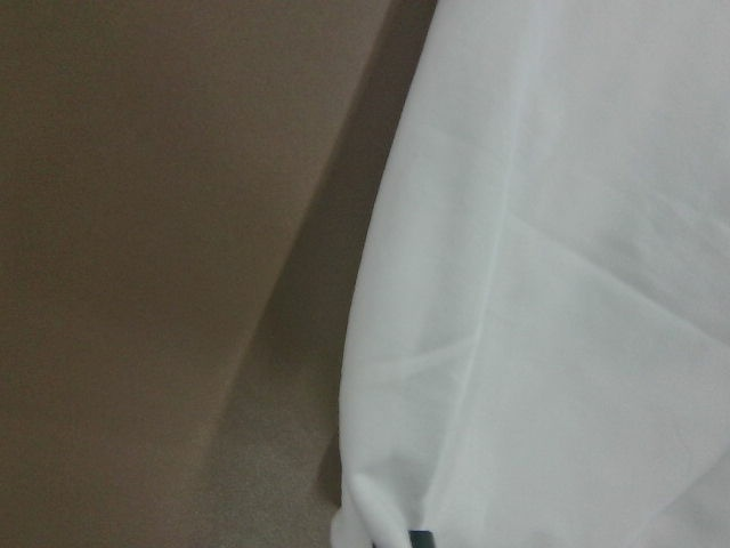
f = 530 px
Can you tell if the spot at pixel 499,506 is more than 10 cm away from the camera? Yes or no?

yes

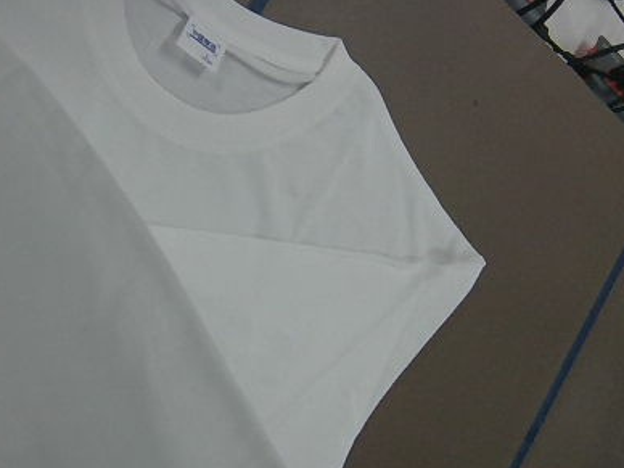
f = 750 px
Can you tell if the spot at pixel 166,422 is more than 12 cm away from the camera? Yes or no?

yes

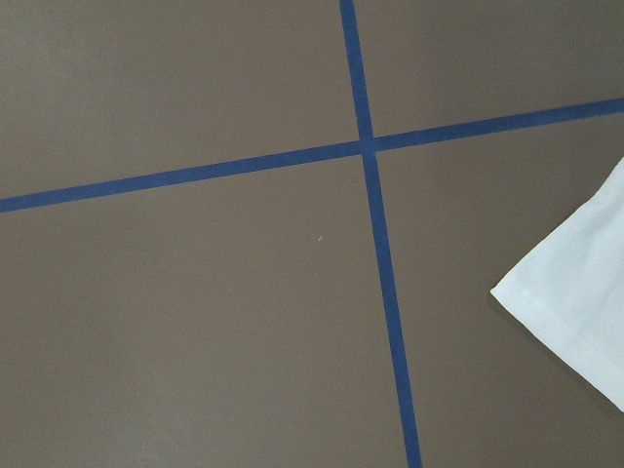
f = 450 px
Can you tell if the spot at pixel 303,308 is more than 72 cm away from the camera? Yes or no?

no

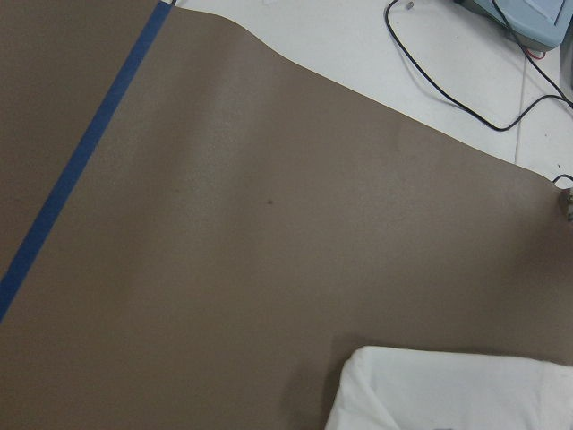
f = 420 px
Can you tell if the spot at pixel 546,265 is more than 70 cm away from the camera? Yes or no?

no

